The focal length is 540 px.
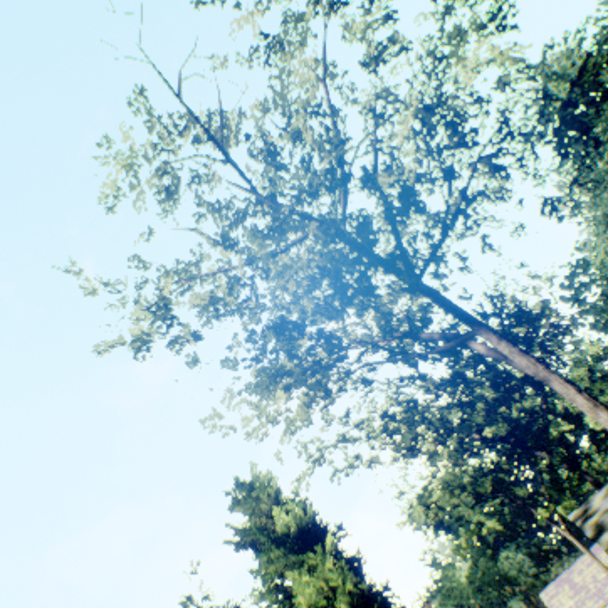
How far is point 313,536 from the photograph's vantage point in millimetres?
23040

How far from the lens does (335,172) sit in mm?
16373

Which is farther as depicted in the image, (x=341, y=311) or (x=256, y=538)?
(x=256, y=538)

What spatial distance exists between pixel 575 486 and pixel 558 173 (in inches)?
941

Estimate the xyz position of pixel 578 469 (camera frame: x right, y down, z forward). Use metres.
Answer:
(19.89, 12.30, 40.32)

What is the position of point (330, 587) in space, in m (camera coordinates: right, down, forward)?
(0.97, 11.43, 20.93)

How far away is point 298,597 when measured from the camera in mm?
20671

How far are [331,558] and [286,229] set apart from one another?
44.2 feet

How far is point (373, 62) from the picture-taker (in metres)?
17.6

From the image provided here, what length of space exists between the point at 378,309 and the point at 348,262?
3.43m

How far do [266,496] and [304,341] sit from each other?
7.33 meters

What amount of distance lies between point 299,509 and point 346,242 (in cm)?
1235

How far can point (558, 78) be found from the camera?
34175 millimetres

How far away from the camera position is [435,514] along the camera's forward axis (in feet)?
144

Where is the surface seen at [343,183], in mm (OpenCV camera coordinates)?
(1188, -3856, 18160)

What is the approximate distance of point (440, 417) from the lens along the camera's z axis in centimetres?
4392

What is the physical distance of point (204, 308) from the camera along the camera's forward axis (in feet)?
71.0

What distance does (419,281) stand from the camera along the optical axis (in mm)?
17681

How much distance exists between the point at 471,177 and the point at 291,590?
18.1m
